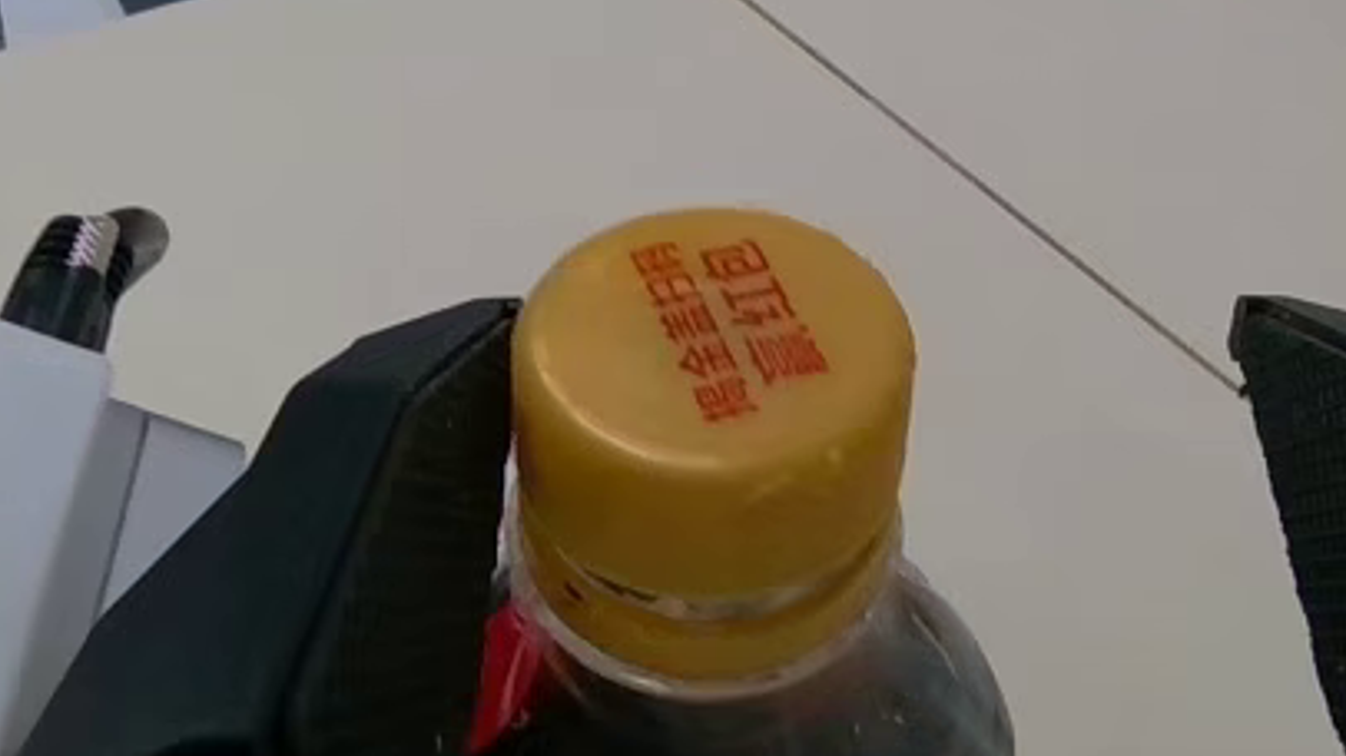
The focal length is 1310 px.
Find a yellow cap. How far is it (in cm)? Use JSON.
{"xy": [714, 363], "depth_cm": 8.6}
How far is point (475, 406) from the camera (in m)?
0.087
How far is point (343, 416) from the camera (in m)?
0.076
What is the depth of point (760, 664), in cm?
9.5
